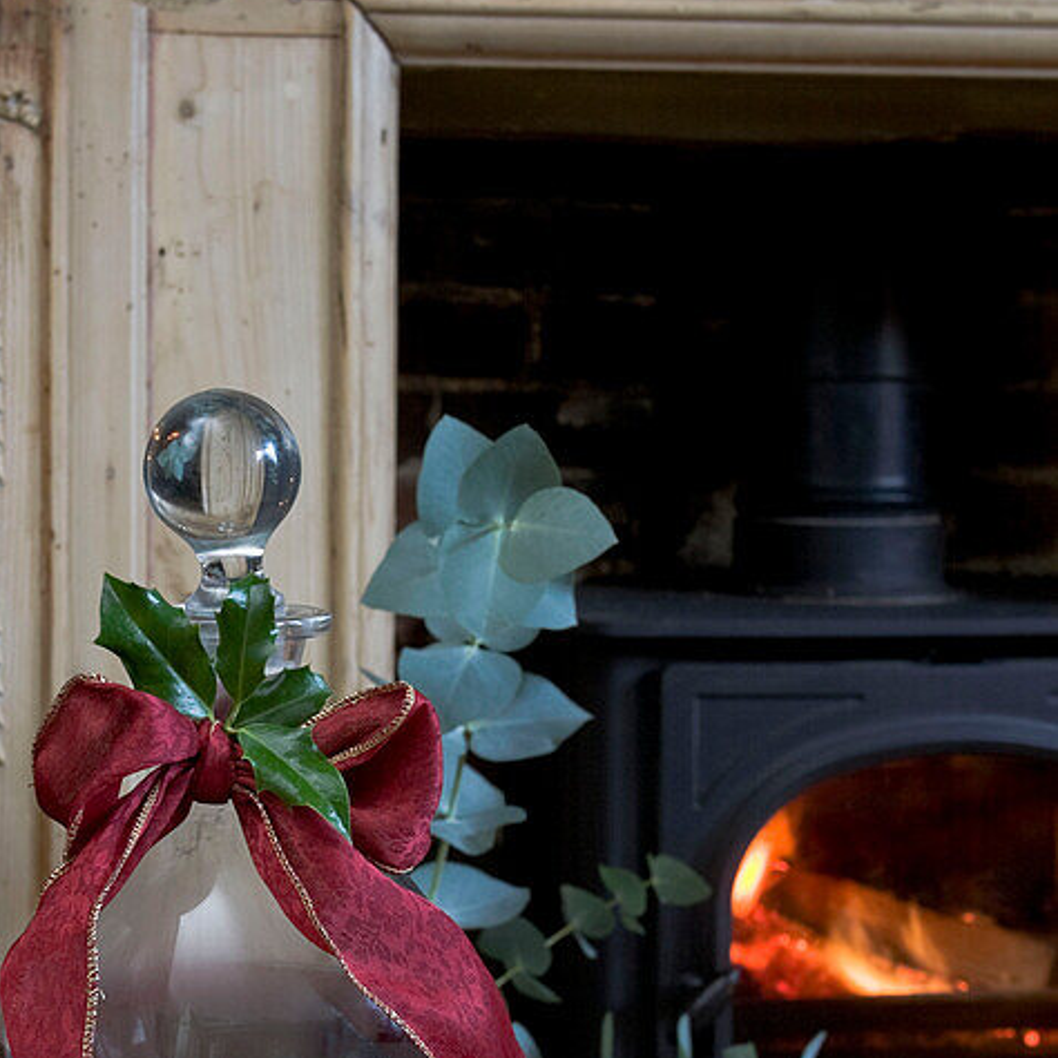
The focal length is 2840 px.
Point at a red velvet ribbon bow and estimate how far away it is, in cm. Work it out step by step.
Position in the image: (286, 864)
Opposite edges: (61, 864), (483, 963)
Apparent span = √((483 − 61)² + (963 − 864)²) = 433 px
True span ≈ 11.8 cm
Depth = focal length × true span / apparent span = 2840 × 11.8 / 433 = 77.4 cm
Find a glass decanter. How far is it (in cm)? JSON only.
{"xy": [235, 996], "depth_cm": 76.6}
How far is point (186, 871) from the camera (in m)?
0.79
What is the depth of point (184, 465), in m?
0.81
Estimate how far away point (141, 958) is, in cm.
77.6
